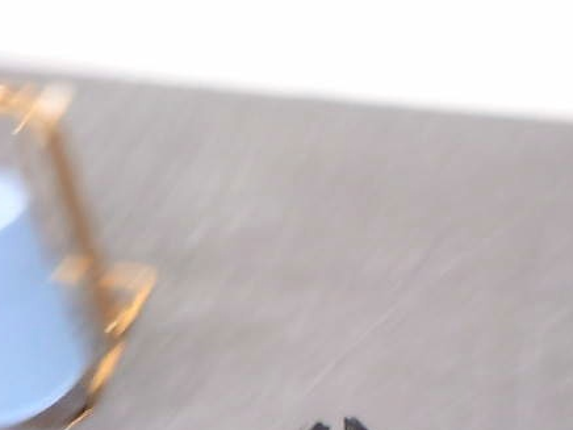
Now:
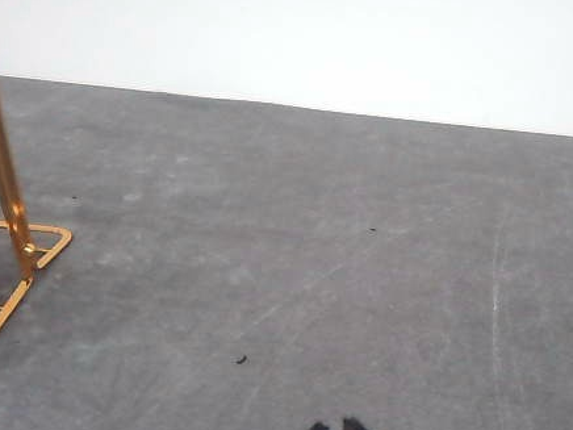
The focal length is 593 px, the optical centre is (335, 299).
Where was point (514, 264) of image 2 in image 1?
[552, 308]
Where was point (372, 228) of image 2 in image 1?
[422, 262]
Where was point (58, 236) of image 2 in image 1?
[139, 289]
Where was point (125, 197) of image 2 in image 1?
[188, 236]
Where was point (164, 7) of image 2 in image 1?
[215, 3]
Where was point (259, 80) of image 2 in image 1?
[311, 71]
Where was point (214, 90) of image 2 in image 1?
[267, 81]
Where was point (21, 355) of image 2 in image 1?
out of view
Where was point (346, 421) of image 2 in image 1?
on the gripper
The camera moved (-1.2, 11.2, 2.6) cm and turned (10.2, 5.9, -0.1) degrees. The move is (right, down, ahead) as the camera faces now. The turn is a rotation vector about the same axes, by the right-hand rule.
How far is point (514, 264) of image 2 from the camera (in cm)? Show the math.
In image 1: (552, 308)
Lens distortion: small
With the camera's turn undone = (552, 308) rotated by (-10.2, -5.9, 0.1) degrees = (488, 413)
Parallax in y = 413 − 264 = 149 px
Pixels from centre = 413 − 299 = 114 px
Depth = (focal length × move down − pixels from centre × move ahead) / parallax = (593 × 11.2 − 114 × 2.6) / 149 = (6641.6 − 296.4) / 149 = 6345.2 / 149 = 42.6 cm
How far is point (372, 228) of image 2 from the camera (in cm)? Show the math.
In image 1: (422, 262)
Lens distortion: small
With the camera's turn undone = (422, 262) rotated by (-10.2, -5.9, 0.1) degrees = (360, 368)
Parallax in y = 368 − 228 = 140 px
Pixels from centre = 368 − 299 = 69 px
Depth = (focal length × move down − pixels from centre × move ahead) / parallax = (593 × 11.2 − 69 × 2.6) / 140 = (6641.6 − 179.4) / 140 = 6462.2 / 140 = 46.2 cm
